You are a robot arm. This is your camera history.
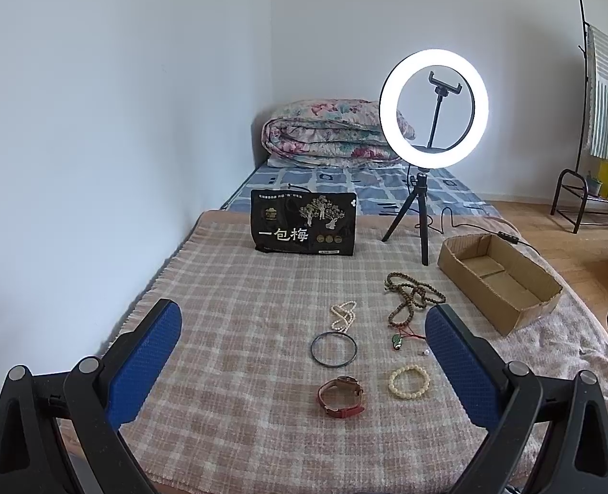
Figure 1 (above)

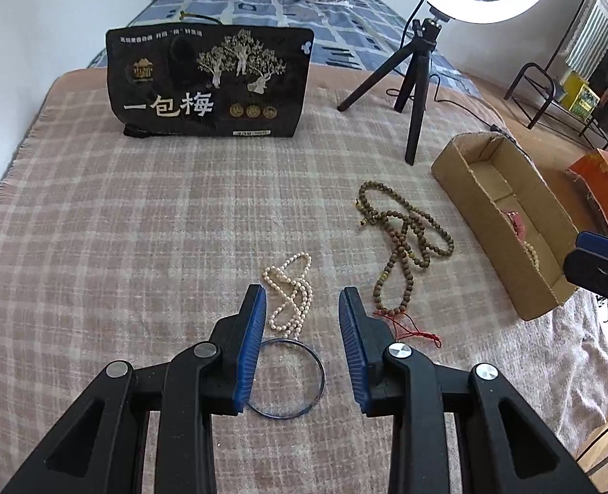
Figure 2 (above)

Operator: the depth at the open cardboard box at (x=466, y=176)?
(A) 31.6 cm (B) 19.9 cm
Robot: (A)
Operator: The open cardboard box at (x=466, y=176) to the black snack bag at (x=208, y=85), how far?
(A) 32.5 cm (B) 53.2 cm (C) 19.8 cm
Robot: (A)
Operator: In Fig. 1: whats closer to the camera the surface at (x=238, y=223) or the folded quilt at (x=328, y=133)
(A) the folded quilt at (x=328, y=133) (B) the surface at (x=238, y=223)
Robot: (B)
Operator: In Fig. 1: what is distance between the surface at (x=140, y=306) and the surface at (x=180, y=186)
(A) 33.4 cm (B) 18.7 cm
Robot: (A)
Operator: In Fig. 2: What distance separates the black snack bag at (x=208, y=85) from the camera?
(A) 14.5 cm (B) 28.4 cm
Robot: (B)
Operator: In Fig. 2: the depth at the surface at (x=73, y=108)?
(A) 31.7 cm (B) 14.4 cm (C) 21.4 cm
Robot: (A)
